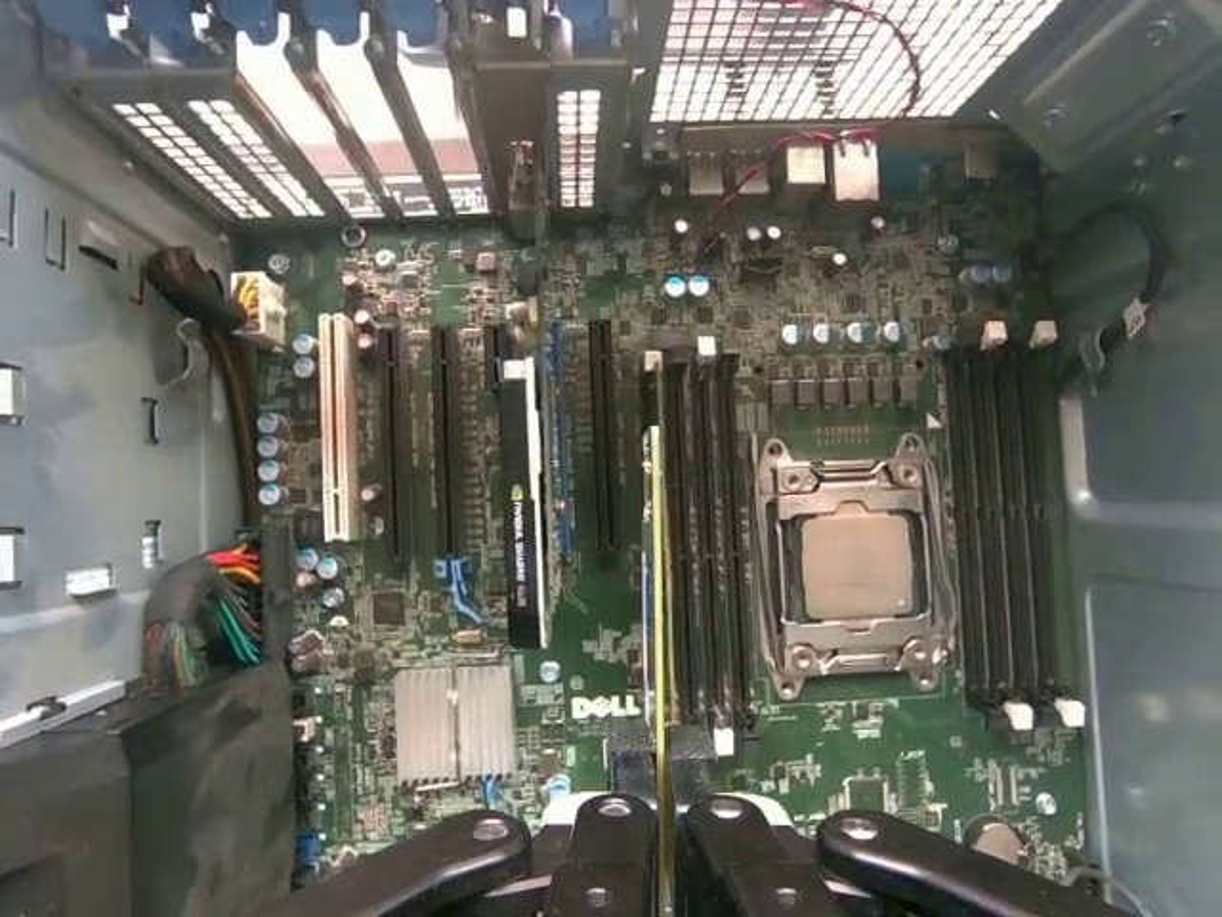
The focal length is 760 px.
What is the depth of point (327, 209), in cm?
28.2
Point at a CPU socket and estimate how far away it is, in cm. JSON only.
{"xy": [852, 568], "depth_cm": 29.4}
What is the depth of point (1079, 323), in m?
0.30
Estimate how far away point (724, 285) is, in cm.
30.5
